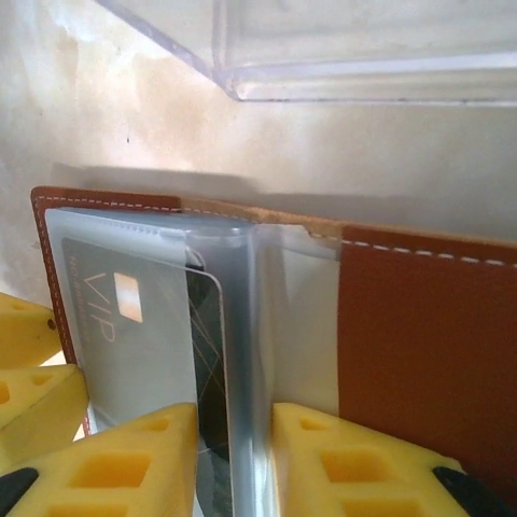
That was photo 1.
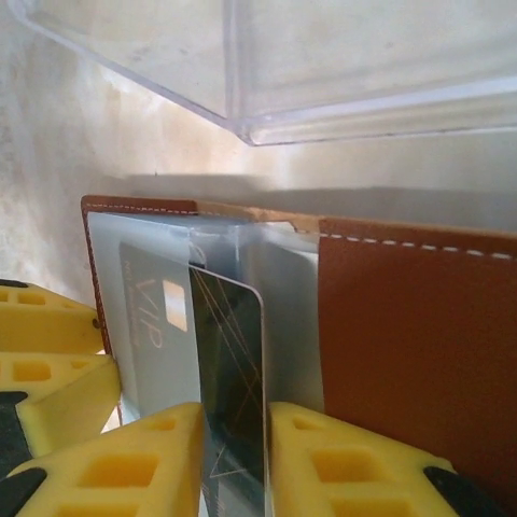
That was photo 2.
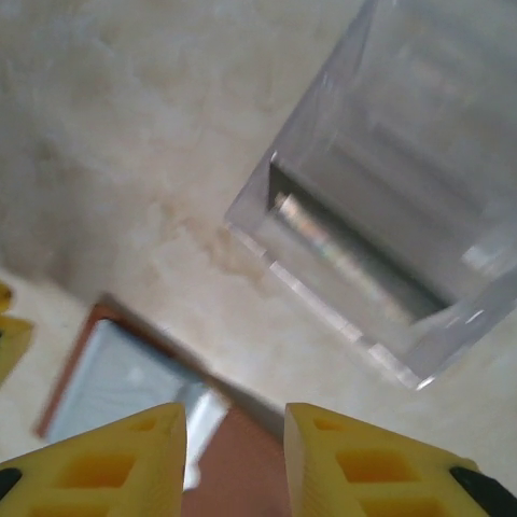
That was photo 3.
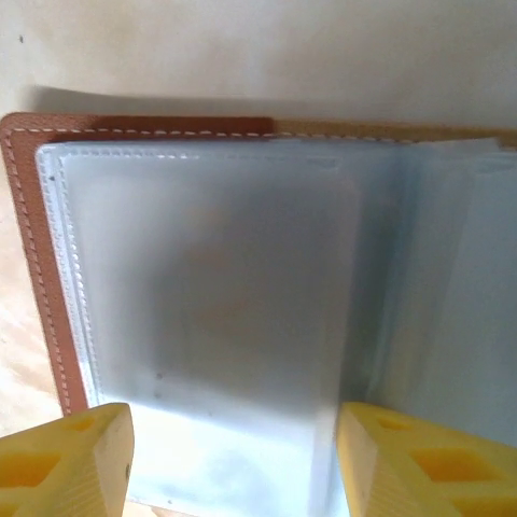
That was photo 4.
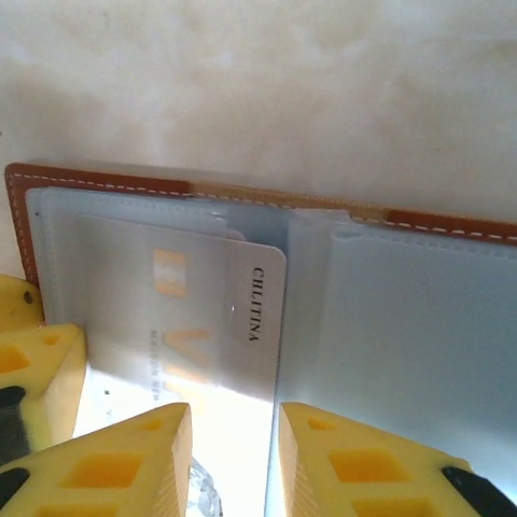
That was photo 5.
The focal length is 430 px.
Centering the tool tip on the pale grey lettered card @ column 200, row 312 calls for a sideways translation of 0.8 cm to the left.
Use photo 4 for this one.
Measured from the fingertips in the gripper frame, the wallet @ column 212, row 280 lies 0.5 cm to the left, 3.2 cm up and 0.7 cm forward.
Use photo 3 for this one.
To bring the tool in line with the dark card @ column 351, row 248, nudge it right.
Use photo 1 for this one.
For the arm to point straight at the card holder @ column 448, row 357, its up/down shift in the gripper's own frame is 3.1 cm up.
